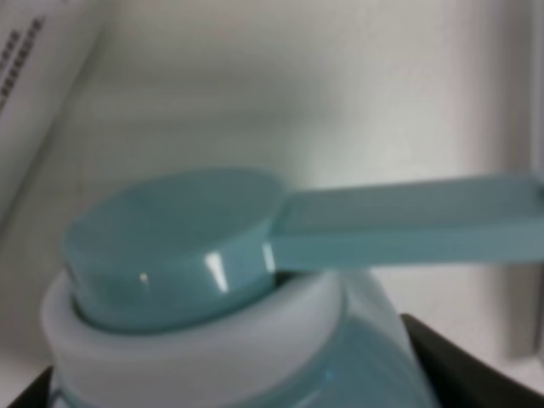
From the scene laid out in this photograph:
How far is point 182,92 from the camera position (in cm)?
10.5

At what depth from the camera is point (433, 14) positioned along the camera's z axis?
4.16 inches

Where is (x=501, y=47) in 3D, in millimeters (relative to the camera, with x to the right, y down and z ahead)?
(48, -32, 110)

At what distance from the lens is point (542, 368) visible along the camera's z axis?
0.143 metres

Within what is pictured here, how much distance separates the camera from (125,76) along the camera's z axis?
0.335ft

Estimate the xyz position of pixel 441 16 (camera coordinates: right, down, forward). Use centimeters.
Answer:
(3.5, -3.8, 10.6)

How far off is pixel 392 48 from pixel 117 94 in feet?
0.185

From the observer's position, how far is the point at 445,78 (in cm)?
11.1

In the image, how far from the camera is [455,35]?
10.8 centimetres

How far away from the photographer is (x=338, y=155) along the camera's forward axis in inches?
4.50

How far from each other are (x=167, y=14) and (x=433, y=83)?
2.23 inches

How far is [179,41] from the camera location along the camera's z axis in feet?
0.332

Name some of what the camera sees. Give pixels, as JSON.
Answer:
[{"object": "crank", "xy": [399, 225]}]

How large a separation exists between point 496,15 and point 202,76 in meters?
0.061

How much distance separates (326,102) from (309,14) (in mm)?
18
